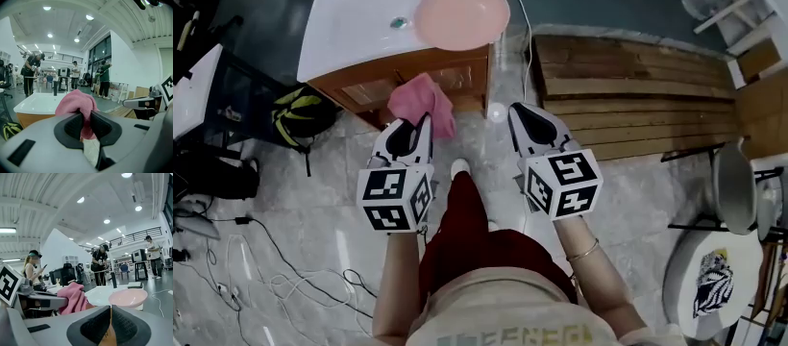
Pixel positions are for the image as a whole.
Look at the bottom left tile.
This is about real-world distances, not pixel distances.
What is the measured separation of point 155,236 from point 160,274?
154.65 inches

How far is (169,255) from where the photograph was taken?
209.7 centimetres

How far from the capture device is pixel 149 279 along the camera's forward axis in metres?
1.701

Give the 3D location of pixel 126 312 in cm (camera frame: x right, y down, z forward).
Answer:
(4.3, 6.3, 5.6)

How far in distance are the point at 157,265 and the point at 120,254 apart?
12.553 feet

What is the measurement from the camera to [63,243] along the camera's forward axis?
4456 millimetres

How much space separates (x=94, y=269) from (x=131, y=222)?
578.4 centimetres

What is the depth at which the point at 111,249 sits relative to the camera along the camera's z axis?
229.65 inches

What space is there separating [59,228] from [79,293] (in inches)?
238.52

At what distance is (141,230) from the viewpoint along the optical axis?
14.207 feet

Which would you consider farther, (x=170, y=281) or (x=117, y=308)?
(x=170, y=281)

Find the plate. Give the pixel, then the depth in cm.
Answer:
(128,298), 36.4 cm

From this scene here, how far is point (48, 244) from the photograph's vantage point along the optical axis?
371.3cm

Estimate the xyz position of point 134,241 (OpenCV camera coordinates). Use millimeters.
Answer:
(3701, -1639, 4616)

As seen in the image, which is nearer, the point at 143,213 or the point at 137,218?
the point at 143,213

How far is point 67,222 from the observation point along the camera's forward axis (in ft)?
17.672

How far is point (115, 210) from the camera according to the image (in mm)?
4392

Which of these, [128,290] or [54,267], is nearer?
[128,290]
